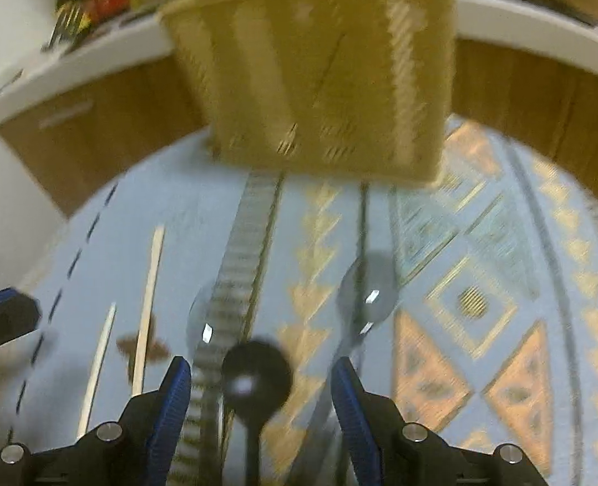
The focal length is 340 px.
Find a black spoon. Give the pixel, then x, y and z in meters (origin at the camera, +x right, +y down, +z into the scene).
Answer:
(257, 378), at (-0.019, 0.064, 0.151)

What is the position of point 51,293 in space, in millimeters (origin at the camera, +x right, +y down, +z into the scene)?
(-206, 37, 231)

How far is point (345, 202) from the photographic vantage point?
234 millimetres

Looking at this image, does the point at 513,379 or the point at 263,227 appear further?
the point at 263,227

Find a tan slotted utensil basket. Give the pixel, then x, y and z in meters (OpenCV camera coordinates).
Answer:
[320,73], at (0.015, -0.101, 0.186)

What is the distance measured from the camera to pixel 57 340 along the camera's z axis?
0.199m

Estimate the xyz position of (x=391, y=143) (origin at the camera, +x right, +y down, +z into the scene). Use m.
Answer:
(0.061, -0.065, 0.212)

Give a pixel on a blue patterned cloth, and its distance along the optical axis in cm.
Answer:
(542, 256), 18.4 cm

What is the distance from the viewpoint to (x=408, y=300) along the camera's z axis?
182 millimetres

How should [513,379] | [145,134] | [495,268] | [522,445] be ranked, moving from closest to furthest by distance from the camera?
[522,445] → [513,379] → [495,268] → [145,134]

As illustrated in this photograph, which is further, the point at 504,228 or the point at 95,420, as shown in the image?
the point at 504,228

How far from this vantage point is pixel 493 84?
1.144 feet

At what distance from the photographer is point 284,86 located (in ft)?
0.659

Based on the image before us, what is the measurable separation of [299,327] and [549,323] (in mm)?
150

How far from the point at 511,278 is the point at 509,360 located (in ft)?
0.173

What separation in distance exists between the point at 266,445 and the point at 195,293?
0.104 meters

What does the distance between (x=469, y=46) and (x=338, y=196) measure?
0.909 feet

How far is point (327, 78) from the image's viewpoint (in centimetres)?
18.7

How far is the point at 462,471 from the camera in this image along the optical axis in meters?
0.062

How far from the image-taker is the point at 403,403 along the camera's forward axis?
0.148 m
